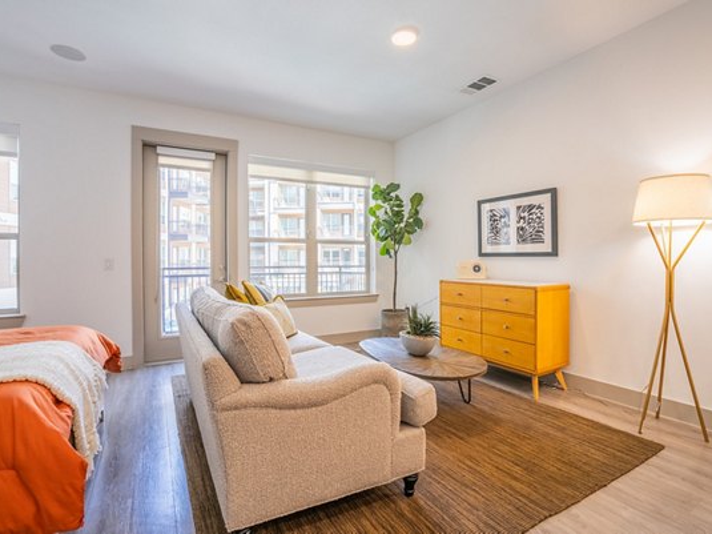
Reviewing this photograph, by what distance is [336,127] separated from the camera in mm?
4611

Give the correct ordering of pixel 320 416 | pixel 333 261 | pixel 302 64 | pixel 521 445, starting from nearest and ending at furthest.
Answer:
pixel 320 416 < pixel 521 445 < pixel 302 64 < pixel 333 261

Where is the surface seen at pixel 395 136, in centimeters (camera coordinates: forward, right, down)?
(500, 57, -182)

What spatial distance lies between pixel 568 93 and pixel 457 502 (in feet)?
10.5

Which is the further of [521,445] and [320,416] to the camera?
[521,445]

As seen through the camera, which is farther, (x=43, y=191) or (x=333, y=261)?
(x=333, y=261)

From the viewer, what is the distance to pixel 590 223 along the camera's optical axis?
286 cm

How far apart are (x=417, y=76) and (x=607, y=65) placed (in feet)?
4.96

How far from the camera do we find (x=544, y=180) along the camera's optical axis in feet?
10.5

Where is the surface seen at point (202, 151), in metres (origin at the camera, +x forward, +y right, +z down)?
(4.09, -1.70, -1.30)

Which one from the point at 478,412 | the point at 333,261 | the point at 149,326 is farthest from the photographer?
the point at 333,261

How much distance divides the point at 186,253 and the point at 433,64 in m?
3.20

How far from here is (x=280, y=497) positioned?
1.40m

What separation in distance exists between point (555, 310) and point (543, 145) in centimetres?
150

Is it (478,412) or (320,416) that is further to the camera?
(478,412)

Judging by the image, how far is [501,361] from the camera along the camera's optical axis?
303cm

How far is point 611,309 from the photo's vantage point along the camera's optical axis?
273 centimetres

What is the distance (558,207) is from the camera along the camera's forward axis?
3.09 m

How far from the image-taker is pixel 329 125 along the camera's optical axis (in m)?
4.56

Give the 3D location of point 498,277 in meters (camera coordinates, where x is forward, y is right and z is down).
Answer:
(3.62, 1.46, 0.11)

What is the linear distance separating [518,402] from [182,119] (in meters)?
4.26

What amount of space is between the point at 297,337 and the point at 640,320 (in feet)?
8.61

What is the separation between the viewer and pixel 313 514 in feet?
5.16
